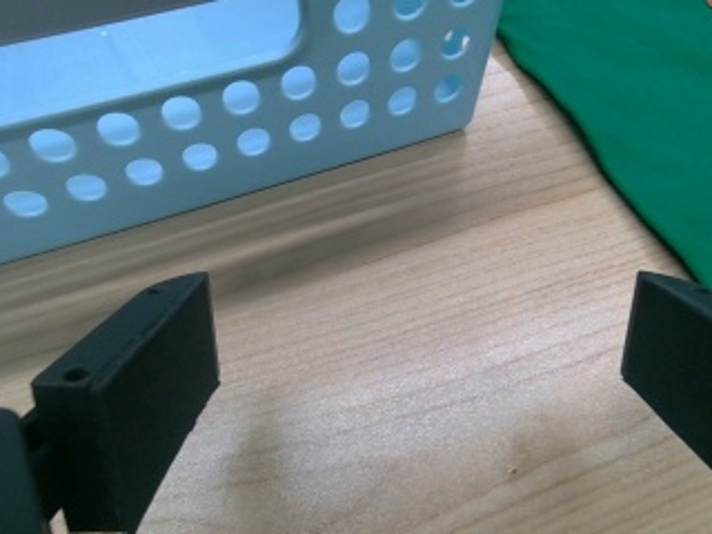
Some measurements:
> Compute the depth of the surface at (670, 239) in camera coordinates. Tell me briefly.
14 cm from the camera.
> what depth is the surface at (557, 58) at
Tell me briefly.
Approximately 18 cm.
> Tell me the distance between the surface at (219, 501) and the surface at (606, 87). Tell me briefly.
Around 18 cm, point to point.
